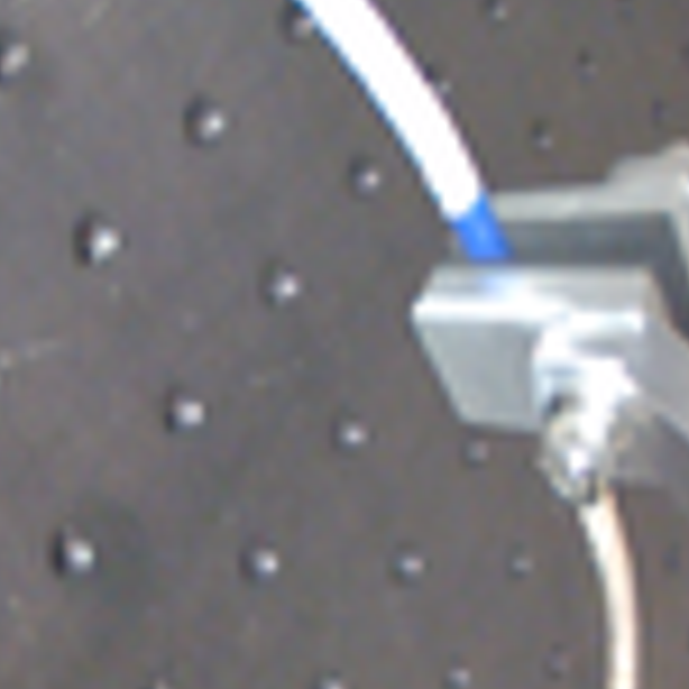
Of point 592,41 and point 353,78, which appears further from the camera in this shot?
point 592,41

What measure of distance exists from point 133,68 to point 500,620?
0.380ft

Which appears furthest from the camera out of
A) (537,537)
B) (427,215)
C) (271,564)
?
(537,537)

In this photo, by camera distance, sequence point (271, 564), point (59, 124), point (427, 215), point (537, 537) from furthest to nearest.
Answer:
1. point (537, 537)
2. point (427, 215)
3. point (271, 564)
4. point (59, 124)

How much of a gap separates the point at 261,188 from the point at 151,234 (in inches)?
0.87

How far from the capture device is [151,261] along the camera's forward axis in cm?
14.4

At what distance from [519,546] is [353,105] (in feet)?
0.267

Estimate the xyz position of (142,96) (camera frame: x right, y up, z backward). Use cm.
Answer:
(-3.1, 2.8, -14.3)

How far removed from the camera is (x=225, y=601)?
153mm

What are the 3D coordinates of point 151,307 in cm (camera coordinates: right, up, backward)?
(-2.9, 0.4, -14.4)

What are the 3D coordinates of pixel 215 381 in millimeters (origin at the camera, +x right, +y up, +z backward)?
(-20, -4, -152)

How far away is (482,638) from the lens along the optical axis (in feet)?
0.645

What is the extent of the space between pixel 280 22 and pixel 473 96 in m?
0.047

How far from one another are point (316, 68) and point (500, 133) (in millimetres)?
50

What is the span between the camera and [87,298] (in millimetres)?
137

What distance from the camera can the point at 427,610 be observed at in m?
0.185

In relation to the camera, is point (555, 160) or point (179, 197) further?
point (555, 160)

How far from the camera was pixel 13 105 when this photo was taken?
0.422ft

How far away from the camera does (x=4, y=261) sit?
128 mm

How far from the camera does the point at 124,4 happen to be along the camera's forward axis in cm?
14.0

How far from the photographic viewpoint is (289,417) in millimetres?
162

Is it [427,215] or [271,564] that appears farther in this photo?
[427,215]

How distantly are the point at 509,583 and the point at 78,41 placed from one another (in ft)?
0.403
